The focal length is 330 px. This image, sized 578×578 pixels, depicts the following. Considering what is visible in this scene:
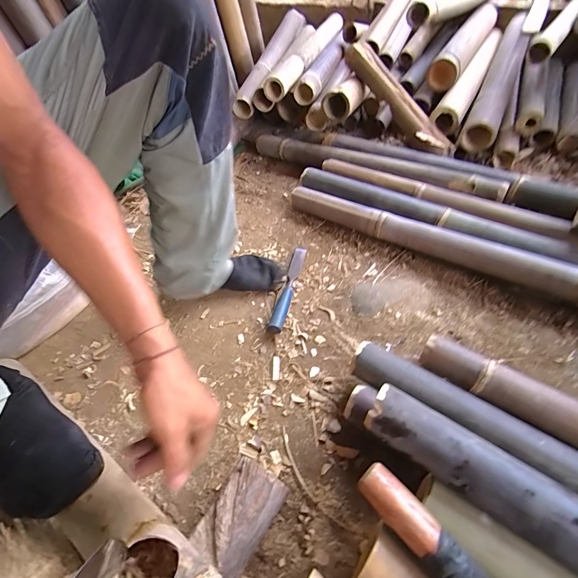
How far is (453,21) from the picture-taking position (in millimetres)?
1081

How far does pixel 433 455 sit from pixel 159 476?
36.2 cm

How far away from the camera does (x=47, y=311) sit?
1.954 ft

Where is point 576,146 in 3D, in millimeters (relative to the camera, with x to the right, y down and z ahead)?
(730, -361, 834)

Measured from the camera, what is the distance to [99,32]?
1.068ft

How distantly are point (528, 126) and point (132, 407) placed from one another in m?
1.052

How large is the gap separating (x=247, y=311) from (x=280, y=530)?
347 millimetres

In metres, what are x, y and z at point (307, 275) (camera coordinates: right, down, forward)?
(0.039, -0.028, 0.678)

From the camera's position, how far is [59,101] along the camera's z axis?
13.65 inches

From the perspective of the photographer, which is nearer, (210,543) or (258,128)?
(210,543)

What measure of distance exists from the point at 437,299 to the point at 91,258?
56.4 cm

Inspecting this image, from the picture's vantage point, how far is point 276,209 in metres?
0.847

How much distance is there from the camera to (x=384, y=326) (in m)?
0.583

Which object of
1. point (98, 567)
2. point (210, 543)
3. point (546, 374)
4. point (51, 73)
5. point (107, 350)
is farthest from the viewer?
point (107, 350)

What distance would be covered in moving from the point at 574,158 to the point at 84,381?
120.7 cm

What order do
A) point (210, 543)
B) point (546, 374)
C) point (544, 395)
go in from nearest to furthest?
point (210, 543) < point (544, 395) < point (546, 374)

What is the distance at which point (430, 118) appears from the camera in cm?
86.7

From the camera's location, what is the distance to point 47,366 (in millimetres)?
583

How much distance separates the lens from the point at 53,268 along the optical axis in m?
0.594

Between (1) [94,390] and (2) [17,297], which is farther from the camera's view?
(1) [94,390]

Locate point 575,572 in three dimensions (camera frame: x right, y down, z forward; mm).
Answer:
(261, 259, 298)

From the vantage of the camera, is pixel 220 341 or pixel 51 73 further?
pixel 220 341

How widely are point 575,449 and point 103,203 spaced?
0.594 metres
